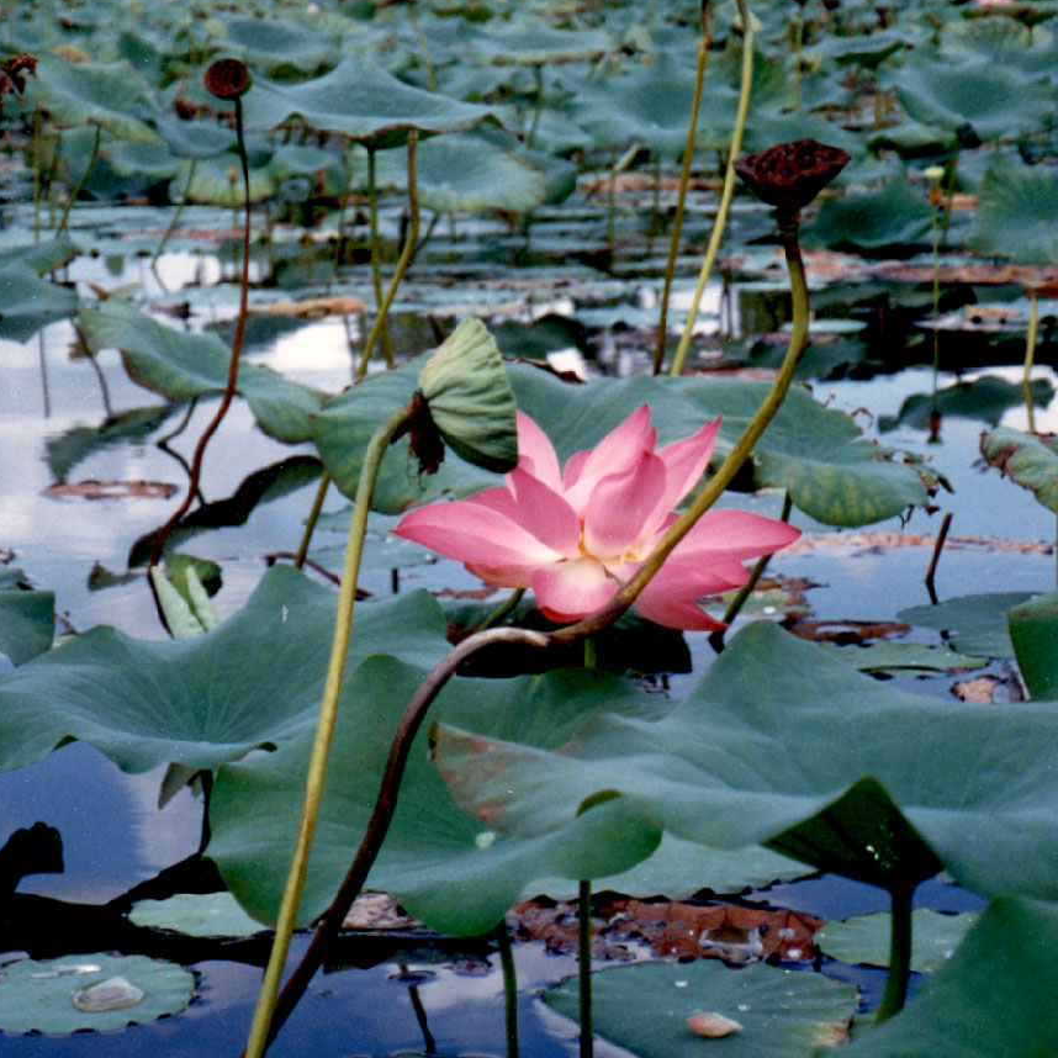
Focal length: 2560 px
[request] What's the depth of the green lotus leaf at (180,684) in this frame?
[reply] The green lotus leaf at (180,684) sits about 6.3 feet away.
[request] What's the depth of the dried seed pod at (791,172) in this frame?
[reply] The dried seed pod at (791,172) sits about 4.5 feet away.
[request] What's the depth of the green curved stalk at (297,853) in this frame?
[reply] The green curved stalk at (297,853) sits about 4.8 feet away.
[request] What's the depth of the spot at pixel (631,836) in this frame?
[reply] The spot at pixel (631,836) sits about 4.3 feet away.
[request] What's the depth of the brown decaying leaf at (671,930) in this frame?
[reply] The brown decaying leaf at (671,930) sits about 6.0 feet away.
